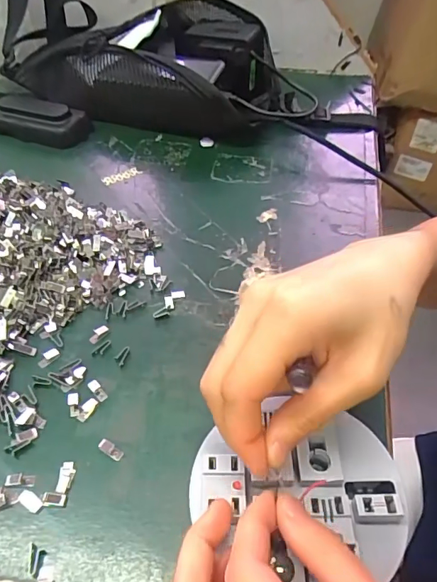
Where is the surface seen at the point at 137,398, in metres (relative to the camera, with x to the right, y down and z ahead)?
(-0.048, 0.064, 0.271)

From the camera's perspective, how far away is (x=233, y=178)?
421 mm

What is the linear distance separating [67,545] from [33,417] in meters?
0.07

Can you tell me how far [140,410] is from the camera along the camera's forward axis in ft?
0.87

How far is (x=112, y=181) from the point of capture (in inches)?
16.64

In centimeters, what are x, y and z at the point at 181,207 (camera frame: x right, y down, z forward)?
(-3.2, -7.2, 39.4)

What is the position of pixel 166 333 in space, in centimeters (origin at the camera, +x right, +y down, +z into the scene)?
(-3.5, 2.9, 30.4)

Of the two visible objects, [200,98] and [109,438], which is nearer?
[109,438]

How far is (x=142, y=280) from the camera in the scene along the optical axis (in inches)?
13.17

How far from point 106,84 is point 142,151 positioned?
8.0 centimetres

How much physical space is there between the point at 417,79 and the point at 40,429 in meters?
1.33

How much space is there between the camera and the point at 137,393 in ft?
0.90

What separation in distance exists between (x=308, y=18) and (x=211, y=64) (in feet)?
0.51

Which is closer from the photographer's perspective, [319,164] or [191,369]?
[191,369]

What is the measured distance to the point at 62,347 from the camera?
295 mm

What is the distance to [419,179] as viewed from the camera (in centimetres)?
144.8

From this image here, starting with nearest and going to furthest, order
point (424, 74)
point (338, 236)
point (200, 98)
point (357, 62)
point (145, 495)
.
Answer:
point (145, 495), point (338, 236), point (200, 98), point (357, 62), point (424, 74)

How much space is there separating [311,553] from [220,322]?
0.529ft

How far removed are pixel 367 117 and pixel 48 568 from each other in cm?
48.3

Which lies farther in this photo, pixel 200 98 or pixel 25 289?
pixel 200 98

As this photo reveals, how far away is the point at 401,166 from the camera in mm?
1444

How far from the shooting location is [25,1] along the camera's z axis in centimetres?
52.1

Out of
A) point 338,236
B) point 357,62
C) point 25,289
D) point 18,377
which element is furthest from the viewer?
point 357,62
